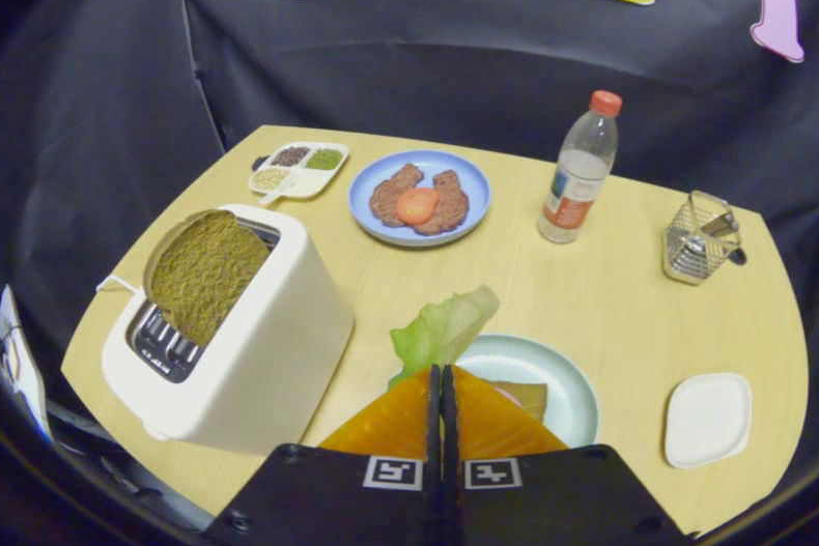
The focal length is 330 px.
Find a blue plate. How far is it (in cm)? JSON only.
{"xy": [432, 163], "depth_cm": 52.5}
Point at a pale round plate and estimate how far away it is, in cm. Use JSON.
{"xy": [506, 356], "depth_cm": 30.0}
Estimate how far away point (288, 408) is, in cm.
20.4
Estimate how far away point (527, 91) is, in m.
0.60
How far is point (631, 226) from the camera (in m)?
0.46
